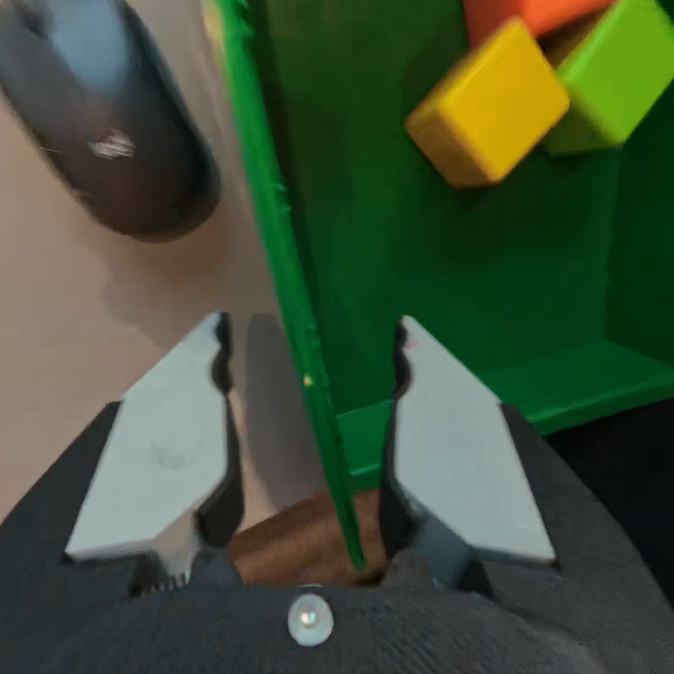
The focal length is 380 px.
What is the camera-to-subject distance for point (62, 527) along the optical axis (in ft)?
0.197

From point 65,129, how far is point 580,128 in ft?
0.678

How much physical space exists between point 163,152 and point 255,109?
0.076 meters

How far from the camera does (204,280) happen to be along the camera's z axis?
0.647 ft

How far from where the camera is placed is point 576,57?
0.527 ft

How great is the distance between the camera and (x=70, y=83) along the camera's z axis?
13.2 cm

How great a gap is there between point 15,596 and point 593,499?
0.095m

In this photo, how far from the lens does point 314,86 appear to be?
0.179 m

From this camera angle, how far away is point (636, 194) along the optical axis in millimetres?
221

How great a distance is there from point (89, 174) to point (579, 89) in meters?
0.194

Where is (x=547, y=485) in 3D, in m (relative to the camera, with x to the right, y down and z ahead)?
(0.039, 0.028, 0.073)

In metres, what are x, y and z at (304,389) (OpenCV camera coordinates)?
(-0.011, 0.016, 0.115)

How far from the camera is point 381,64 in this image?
0.601ft

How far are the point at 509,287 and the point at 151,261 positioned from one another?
0.201 metres

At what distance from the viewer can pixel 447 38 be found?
186 mm

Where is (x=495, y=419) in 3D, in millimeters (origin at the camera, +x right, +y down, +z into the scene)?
(35, 19, 89)

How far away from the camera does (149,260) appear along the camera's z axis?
0.188m

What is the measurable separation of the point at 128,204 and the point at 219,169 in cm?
5.0
